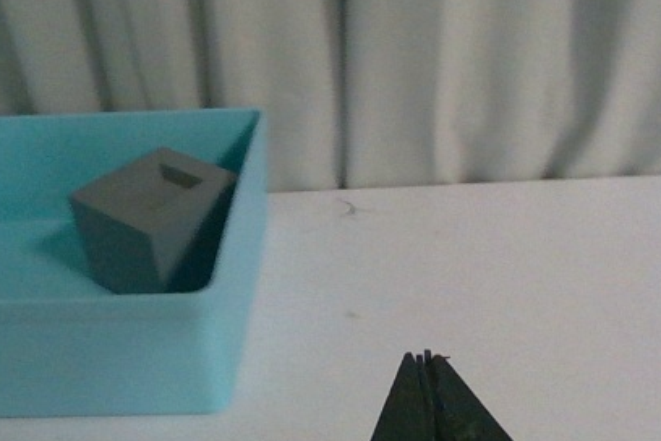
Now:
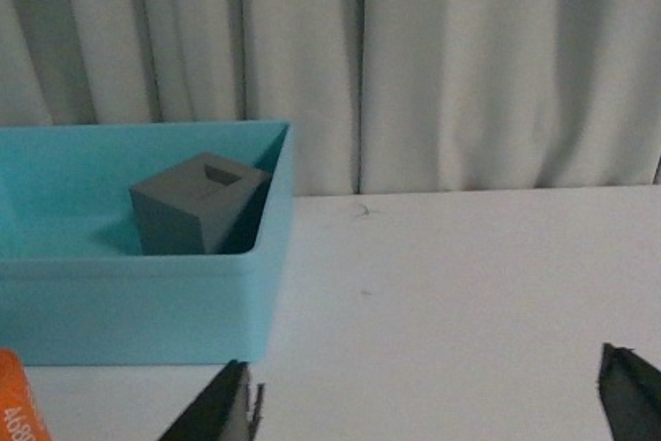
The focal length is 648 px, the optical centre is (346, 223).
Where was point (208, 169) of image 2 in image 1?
[164, 169]
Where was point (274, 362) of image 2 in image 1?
[243, 410]
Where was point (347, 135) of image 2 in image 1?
[329, 122]
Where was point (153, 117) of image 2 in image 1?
[100, 100]
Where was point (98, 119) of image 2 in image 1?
[34, 107]
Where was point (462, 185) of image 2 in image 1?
[462, 176]
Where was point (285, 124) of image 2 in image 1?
[256, 111]
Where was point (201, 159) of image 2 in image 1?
[156, 157]
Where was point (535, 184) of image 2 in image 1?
[545, 173]
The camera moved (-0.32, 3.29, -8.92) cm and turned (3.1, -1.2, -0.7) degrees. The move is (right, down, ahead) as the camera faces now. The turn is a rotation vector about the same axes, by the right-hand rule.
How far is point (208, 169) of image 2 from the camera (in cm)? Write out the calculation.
Match in image 1: (164, 169)
Lens distortion: small
Corrected for the turn = (164, 169) rotated by (-3.1, 1.2, 0.7) degrees = (180, 202)
Parallax in y = 202 - 169 = 33 px
Pixels from centre = 202 - 223 = -21 px
Depth = (focal length * move down - pixels from centre * move ahead) / parallax = (648 * 3.29 - (-21) * (-8.92)) / 33 = (2131.92 - 187.32) / 33 = 1944.6 / 33 = 58.9 cm
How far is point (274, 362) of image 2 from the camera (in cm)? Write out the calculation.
Match in image 1: (243, 410)
Lens distortion: small
Corrected for the turn = (243, 410) rotated by (-3.1, 1.2, 0.7) degrees = (253, 447)
Parallax in y = 447 - 362 = 85 px
Pixels from centre = 447 - 223 = 224 px
Depth = (focal length * move down - pixels from centre * move ahead) / parallax = (648 * 3.29 - 224 * (-8.92)) / 85 = (2131.92 - (-1998.08)) / 85 = 4130 / 85 = 48.6 cm
